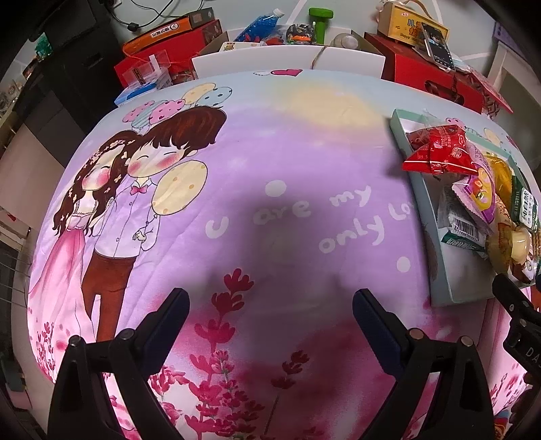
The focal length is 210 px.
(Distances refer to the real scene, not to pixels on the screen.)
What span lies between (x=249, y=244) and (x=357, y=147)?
0.519 ft

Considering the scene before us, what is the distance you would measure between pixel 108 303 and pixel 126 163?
0.603 ft

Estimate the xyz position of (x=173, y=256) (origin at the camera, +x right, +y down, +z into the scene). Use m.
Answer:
(-0.086, 0.021, 0.171)

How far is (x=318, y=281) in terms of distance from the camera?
152 millimetres

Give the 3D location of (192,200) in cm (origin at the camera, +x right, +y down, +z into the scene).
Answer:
(-7.4, -3.2, 19.0)

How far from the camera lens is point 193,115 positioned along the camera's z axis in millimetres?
254

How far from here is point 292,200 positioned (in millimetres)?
182

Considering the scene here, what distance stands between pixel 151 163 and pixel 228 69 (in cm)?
29.0

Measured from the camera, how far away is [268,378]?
12.6 centimetres

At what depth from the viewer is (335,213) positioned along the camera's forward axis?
17.3 cm

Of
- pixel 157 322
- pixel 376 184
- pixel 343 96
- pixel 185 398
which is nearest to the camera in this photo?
pixel 157 322

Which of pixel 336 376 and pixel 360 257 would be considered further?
pixel 360 257

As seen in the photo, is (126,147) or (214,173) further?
(126,147)

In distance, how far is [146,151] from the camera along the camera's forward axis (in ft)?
0.75

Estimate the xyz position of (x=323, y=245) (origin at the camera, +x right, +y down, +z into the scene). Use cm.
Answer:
(4.3, 1.0, 16.3)

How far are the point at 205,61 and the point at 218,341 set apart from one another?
0.49 meters

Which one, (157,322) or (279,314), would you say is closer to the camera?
(157,322)

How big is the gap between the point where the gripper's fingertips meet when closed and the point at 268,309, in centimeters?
2.8

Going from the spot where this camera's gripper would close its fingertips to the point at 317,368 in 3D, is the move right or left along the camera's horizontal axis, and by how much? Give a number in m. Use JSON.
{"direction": "right", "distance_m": 0.035}

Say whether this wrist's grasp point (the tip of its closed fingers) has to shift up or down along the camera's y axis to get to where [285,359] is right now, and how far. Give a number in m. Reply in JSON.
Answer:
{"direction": "down", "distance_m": 0.057}

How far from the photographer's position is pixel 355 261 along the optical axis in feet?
0.51

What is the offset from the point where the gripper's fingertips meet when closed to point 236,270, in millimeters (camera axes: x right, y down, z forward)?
(-26, -5, 31)

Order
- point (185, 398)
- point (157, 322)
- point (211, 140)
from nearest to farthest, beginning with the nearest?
point (157, 322), point (185, 398), point (211, 140)

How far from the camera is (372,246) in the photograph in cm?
15.8

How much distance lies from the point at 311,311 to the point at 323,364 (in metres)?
0.04

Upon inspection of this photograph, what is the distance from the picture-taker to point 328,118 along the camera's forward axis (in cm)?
22.6

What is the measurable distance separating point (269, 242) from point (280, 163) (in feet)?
0.28
